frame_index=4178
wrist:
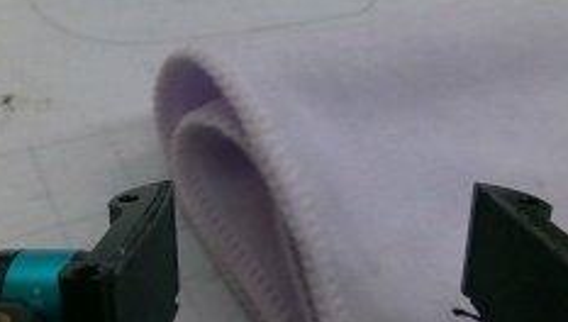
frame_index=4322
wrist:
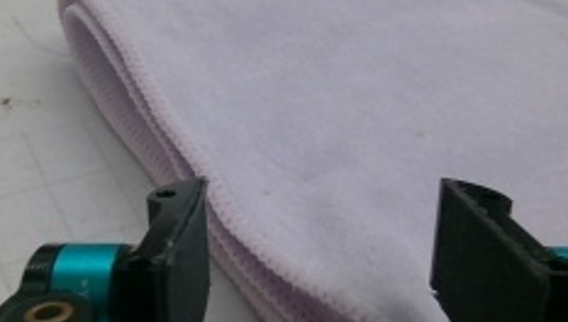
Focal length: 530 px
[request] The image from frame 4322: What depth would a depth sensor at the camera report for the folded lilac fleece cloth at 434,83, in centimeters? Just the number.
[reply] 24.0
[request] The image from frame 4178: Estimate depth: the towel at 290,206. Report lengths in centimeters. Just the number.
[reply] 9.6
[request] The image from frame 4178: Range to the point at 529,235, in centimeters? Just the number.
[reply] 8.3
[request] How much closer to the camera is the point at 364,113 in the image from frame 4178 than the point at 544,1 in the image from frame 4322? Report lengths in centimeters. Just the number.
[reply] 15.5
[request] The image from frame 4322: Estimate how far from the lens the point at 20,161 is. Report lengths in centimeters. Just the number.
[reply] 16.2
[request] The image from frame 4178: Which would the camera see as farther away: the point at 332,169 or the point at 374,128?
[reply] point at 374,128
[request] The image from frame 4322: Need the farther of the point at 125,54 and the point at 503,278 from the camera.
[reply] point at 125,54
